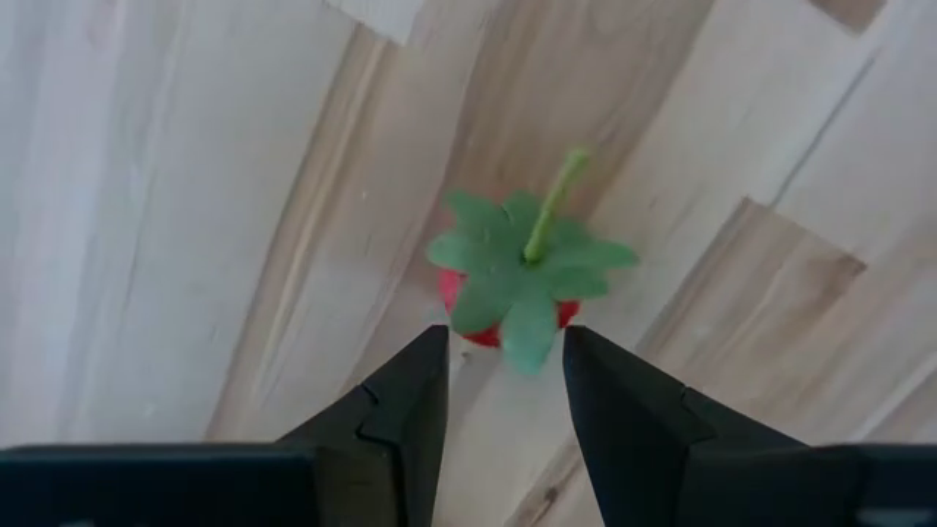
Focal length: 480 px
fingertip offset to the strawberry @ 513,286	0.001 metres to the left, 0.014 metres up, 0.004 metres forward
